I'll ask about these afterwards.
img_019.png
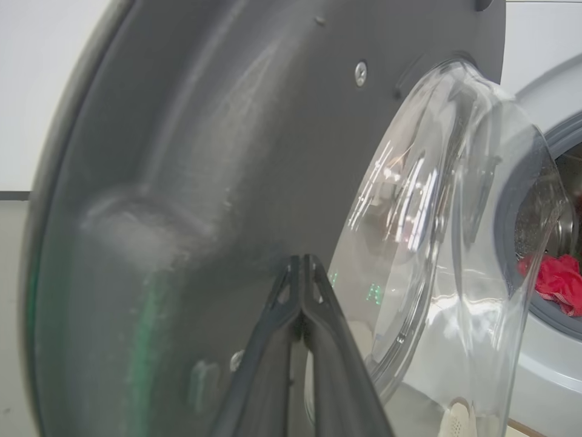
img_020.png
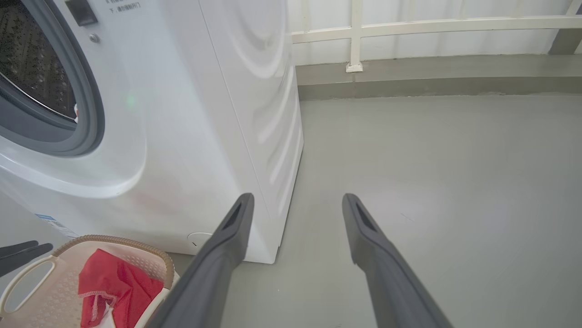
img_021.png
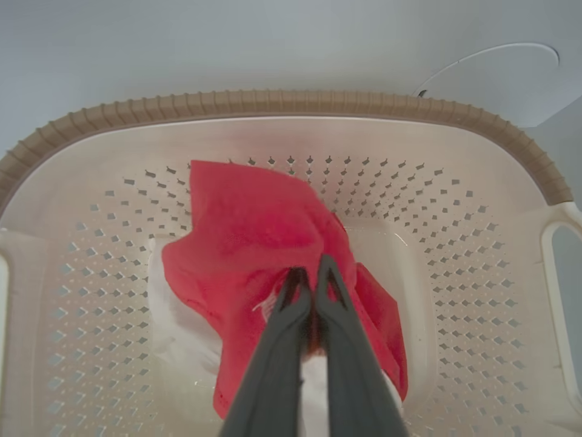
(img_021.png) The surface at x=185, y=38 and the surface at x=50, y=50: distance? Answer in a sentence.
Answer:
The real-world distance between the surface at x=185, y=38 and the surface at x=50, y=50 is approximately 7.4cm.
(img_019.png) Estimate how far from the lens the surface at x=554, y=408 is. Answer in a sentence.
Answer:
The scene depth at the surface at x=554, y=408 is 41.0cm.
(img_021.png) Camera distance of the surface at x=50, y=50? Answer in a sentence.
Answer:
The camera is separated from the surface at x=50, y=50 by 17.5cm.
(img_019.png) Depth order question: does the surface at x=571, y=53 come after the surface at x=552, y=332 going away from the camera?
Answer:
no
